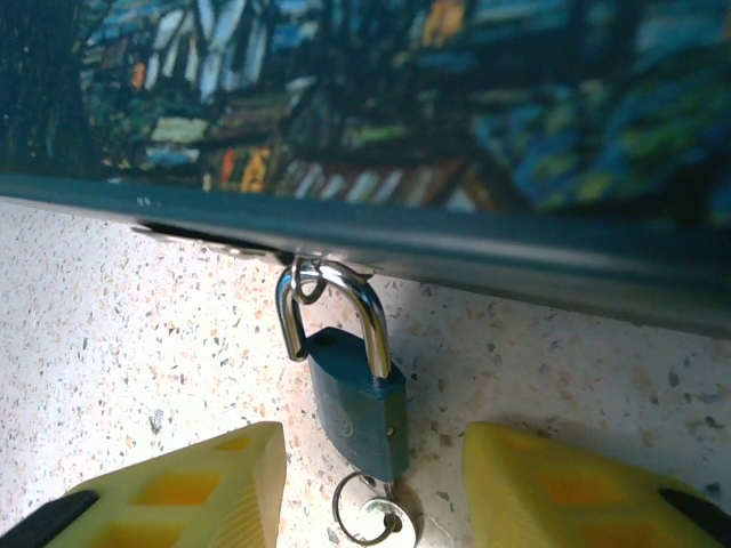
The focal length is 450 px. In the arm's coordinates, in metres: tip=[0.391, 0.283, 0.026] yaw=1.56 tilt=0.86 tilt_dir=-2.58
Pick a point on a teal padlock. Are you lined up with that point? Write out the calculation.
Teal padlock: pixel (356, 394)
Spot straight below the gripper: (373, 444)
Gap right in the image ~ 0.005 m, ignoring height (the point only appears left of the landing spot because of the viewpoint)
Gap up in the image ~ 0.010 m
Image right, in the arm's axes = (cos(yaw), sin(yaw)) = (cos(1.56), sin(1.56)) = (0.011, 1.000)
Image up, in the arm's axes = (-sin(yaw), cos(yaw)) = (-1.000, 0.011)
Move = gap right * image right + gap up * image up = 0.005 * (0.011, 1.000) + 0.010 * (-1.000, 0.011) = (-0.010, 0.005) m
Goal = tip + move = (0.391, 0.283) + (-0.010, 0.005) = (0.381, 0.288) m
Distance to move = sqrt((-0.010)**2 + 0.005**2) = 0.011 m
Lined up (within 0.02 m)? 0.011 < 0.02, so yes
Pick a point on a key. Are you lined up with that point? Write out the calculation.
Key: pixel (383, 524)
Spot straight below the gripper: (373, 444)
Gap right in the image ~ -0.007 m, ignoring height (the point only appears right of the landing spot because of the viewpoint)
Gap up in the image ~ -0.020 m
Image right, in the arm's axes = (cos(yaw), sin(yaw)) = (cos(1.56), sin(1.56)) = (0.011, 1.000)
Image up, in the arm's axes = (-sin(yaw), cos(yaw)) = (-1.000, 0.011)
Move = gap right * image right + gap up * image up = -0.007 * (0.011, 1.000) + (-0.020) * (-1.000, 0.011) = (0.020, -0.007) m
Goal = tip + move = (0.391, 0.283) + (0.020, -0.007) = (0.411, 0.276) m
Distance to move = sqrt(0.020**2 + (-0.007)**2) = 0.021 m
Lined up (within 0.02 m)? 0.021 >= 0.02, so no
